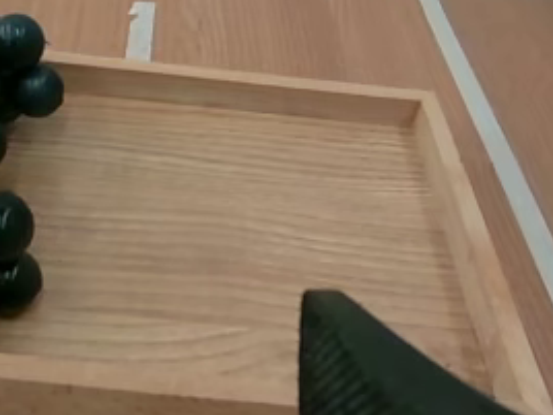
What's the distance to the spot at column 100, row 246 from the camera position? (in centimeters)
27.8 centimeters

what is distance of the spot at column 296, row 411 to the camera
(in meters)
0.231 meters

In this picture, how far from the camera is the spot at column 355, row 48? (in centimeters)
41.6 centimeters

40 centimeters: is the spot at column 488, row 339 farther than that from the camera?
Nope

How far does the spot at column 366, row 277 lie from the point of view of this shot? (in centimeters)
29.1 centimeters

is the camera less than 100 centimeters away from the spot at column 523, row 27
Yep

